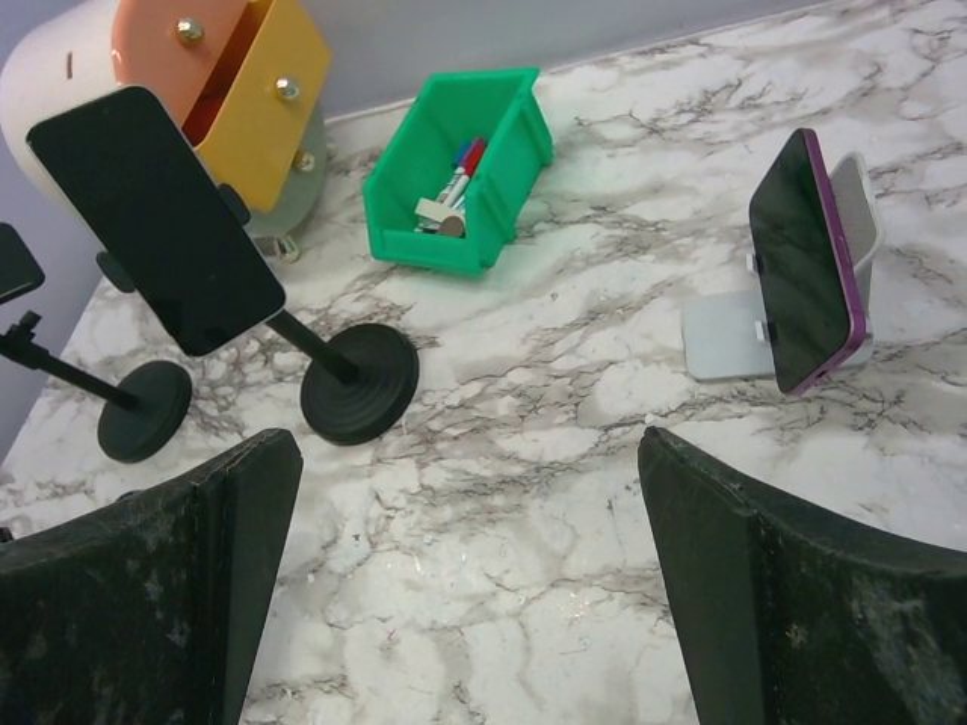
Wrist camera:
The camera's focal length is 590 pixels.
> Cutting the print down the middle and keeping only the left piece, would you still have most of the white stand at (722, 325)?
No
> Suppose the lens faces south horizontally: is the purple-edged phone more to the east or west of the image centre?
West
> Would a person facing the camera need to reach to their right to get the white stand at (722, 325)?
No
